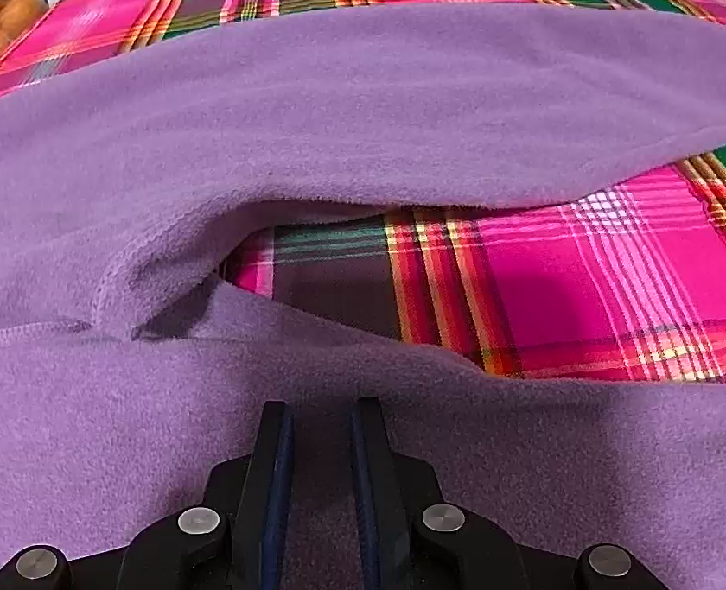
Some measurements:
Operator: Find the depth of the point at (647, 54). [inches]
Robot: 8.9 in
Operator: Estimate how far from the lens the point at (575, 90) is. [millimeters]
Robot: 219 mm
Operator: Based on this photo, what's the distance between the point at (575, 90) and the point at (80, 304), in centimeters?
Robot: 21.9 cm
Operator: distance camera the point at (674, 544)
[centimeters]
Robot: 9.7 cm
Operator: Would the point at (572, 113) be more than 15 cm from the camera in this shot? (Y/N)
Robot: Y
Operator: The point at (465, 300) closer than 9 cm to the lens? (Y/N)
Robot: N
